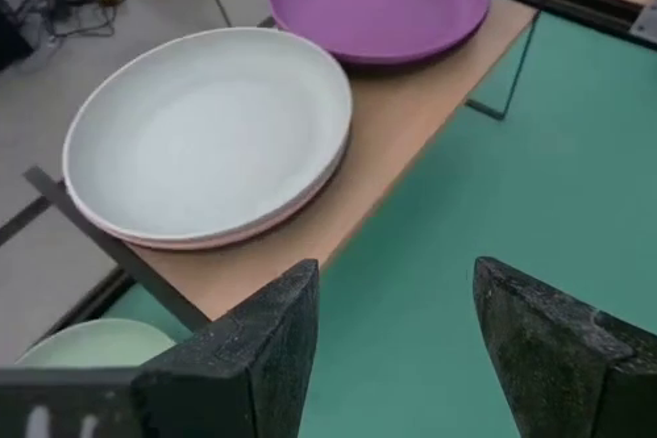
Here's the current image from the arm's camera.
**Question:** The mint plate at (x=92, y=346) or the pink plate at (x=225, y=234): which is closer to the fingertips of the gripper?
**Answer:** the pink plate

**Question:** Would a straight-line move of 0.15 m from the gripper's fingertips be too short to reach the white plate at (x=212, y=129)? Yes or no?
**Answer:** yes

